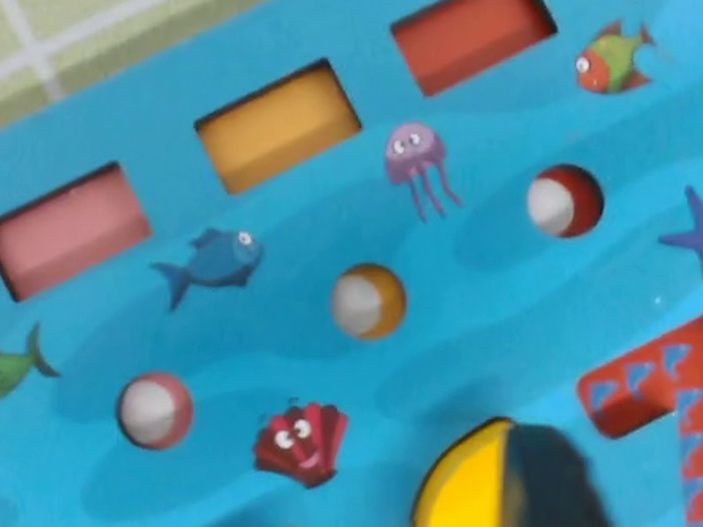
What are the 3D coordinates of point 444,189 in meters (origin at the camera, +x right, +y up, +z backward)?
(0.016, 0.013, -0.169)

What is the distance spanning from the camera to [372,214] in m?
0.17

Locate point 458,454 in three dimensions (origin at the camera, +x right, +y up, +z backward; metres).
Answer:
(0.018, -0.032, -0.162)

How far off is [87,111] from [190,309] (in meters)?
0.04

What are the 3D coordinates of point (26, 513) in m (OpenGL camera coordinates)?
(-0.054, -0.042, -0.160)

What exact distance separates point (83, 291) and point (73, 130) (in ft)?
0.09

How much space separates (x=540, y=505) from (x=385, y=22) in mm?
105

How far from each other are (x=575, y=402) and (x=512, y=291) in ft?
0.07

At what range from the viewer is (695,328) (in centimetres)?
17.1

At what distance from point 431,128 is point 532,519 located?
9.4cm

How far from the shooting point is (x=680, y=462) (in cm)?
16.8

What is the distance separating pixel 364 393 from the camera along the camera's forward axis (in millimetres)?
164

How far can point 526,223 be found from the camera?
6.65 inches

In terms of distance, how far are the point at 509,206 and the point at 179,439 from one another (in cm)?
6.9

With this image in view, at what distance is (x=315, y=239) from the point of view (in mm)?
167

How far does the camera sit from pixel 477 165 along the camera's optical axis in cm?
16.9

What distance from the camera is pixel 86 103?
0.17m

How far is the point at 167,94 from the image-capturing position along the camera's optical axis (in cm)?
16.8
